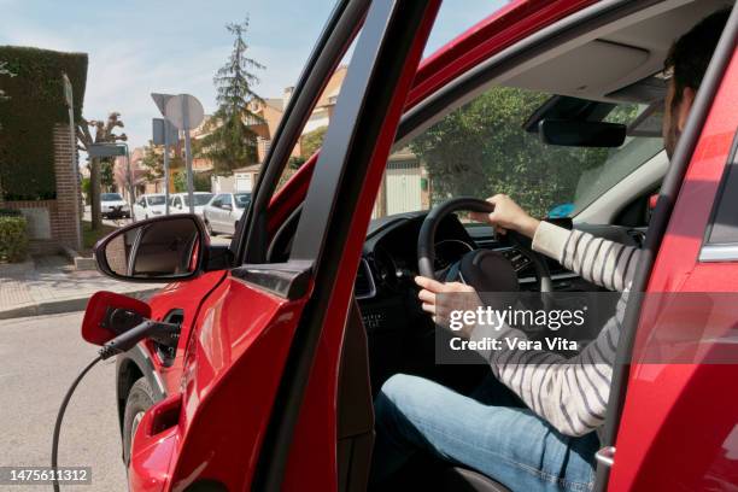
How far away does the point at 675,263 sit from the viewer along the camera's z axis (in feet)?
2.88

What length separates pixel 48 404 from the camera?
413 centimetres

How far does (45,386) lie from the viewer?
4.53 metres

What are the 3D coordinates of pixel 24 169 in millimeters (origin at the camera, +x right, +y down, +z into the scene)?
(-7785, -1731, 12453)

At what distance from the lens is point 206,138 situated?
25.4 metres

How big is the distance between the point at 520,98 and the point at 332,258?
5.05ft

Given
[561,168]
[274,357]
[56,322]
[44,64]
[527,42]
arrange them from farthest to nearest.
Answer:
[44,64] → [56,322] → [561,168] → [527,42] → [274,357]

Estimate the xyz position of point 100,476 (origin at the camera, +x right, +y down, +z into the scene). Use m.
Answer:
(-1.49, 1.28, 3.06)

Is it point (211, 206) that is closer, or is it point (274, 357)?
point (274, 357)

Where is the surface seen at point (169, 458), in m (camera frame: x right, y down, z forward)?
(-0.41, 0.44, 1.14)

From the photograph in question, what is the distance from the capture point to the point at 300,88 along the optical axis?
4.26ft

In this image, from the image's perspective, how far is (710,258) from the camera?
0.85m

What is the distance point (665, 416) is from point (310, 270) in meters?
0.63

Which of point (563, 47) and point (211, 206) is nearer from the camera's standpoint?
point (563, 47)

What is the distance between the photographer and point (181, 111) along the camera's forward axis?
792 cm

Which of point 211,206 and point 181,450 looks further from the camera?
point 211,206

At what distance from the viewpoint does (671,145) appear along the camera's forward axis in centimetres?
138

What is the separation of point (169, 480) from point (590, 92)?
213cm

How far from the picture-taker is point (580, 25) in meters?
1.48

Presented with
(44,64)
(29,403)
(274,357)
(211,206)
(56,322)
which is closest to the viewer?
(274,357)

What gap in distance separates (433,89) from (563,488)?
1.06m

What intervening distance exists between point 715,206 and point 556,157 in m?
1.98

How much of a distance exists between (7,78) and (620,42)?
46.0ft
